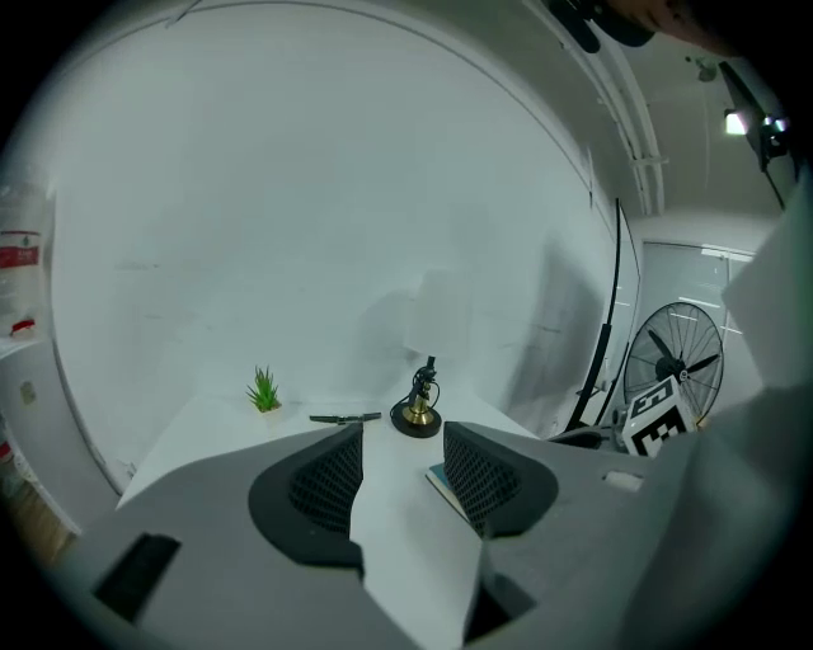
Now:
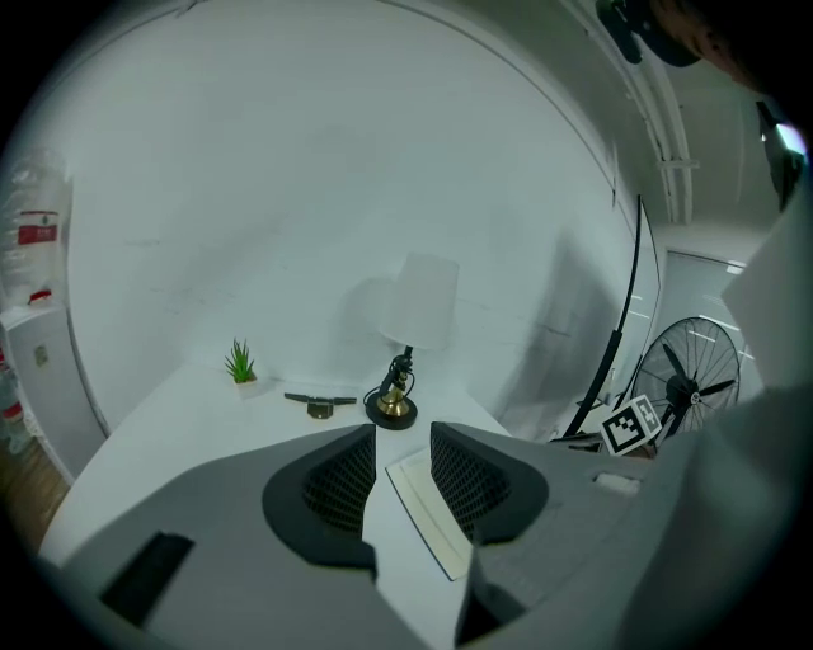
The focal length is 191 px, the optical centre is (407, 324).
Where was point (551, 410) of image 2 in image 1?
[551, 403]
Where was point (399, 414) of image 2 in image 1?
[425, 423]
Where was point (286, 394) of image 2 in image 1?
[311, 416]
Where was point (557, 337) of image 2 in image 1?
[550, 334]
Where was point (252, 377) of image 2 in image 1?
[276, 404]
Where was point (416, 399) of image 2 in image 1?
[438, 407]
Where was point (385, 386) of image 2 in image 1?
[412, 398]
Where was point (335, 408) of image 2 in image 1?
[364, 424]
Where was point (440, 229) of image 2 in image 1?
[445, 245]
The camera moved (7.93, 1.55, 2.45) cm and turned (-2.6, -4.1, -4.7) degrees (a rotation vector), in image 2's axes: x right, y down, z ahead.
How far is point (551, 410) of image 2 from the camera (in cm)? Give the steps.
Same point in image 1: (551, 403)
Lens distortion: too large to triangulate
Estimated depth ≈ 104.1 cm
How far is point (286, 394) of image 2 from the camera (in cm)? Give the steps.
Same point in image 1: (311, 416)
Lens distortion: too large to triangulate
Estimated depth ≈ 40.7 cm
